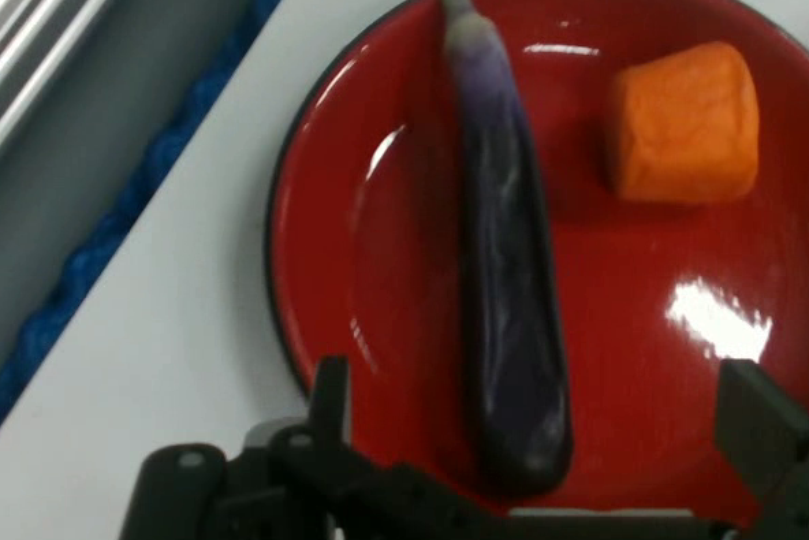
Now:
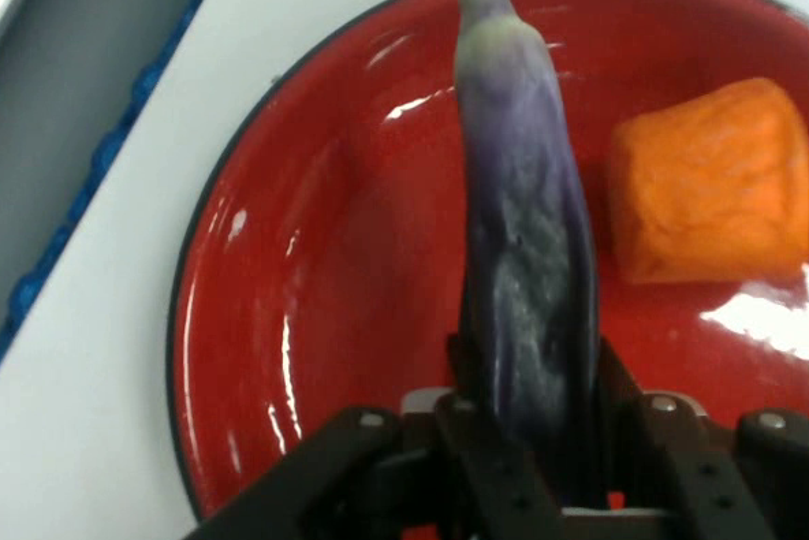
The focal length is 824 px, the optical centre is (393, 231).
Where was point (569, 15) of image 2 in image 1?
[574, 3]
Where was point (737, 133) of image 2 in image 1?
[702, 73]
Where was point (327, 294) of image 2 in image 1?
[383, 208]
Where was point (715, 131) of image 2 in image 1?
[686, 72]
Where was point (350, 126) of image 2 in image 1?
[404, 80]
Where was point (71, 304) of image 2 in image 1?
[177, 212]
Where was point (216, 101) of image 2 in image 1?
[295, 64]
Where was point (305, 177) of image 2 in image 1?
[369, 116]
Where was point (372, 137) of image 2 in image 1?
[420, 91]
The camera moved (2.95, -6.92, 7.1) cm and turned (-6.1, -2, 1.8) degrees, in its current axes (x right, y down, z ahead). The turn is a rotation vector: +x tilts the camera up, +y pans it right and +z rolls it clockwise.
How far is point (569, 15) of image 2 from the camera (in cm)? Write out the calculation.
Match in image 1: (574, 3)
Lens distortion: small
With the camera's turn undone = (574, 3) rotated by (6.1, 2, -1.8) degrees = (603, -103)
Parallax in y = -103 - 15 = -118 px
Pixels from centre = -103 - 231 = -334 px
Depth = (focal length × move down - pixels from centre × move ahead) / parallax = (824 × (-6.92) - (-334) × 7.1) / (-118) = (-5702.08 - (-2371.4)) / (-118) = -3330.68 / (-118) = 28.2 cm
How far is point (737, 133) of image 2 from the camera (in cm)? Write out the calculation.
Match in image 1: (702, 73)
Lens distortion: small
With the camera's turn undone = (702, 73) rotated by (6.1, 2, -1.8) degrees = (738, -34)
Parallax in y = -34 - 133 = -167 px
Pixels from centre = -34 - 231 = -265 px
Depth = (focal length × move down - pixels from centre × move ahead) / parallax = (824 × (-6.92) - (-265) × 7.1) / (-167) = (-5702.08 - (-1881.5)) / (-167) = -3820.58 / (-167) = 22.9 cm
